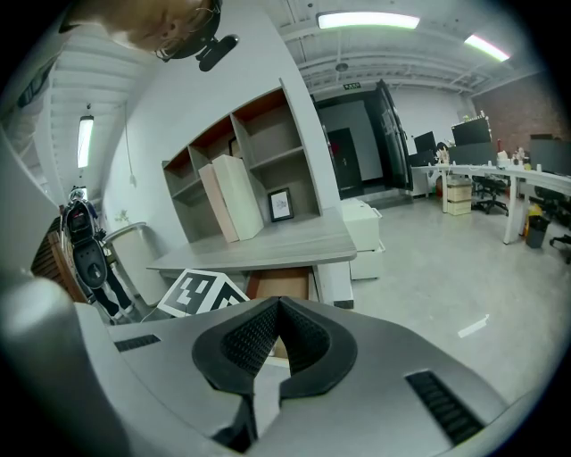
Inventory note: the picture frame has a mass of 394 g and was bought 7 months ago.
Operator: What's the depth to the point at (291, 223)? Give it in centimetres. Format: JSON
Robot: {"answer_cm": 54.3}
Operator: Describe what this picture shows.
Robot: A wide-angle view over a gripper's black fingertips shows an office with a grey desk and shelving unit, a dark doorway, and work tables with monitors.
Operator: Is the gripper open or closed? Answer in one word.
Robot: Closed
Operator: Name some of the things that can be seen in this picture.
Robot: Shelving unit, picture frame, desks, monitors, chairs, ceiling lights
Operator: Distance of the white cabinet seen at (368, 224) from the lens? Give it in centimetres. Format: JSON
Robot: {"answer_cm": 84.5}
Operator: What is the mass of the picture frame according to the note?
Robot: The picture frame has a mass of 394 g.
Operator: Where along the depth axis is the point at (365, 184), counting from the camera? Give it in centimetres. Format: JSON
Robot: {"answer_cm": 350.4}
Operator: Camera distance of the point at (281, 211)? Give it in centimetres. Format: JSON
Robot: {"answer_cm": 65.4}
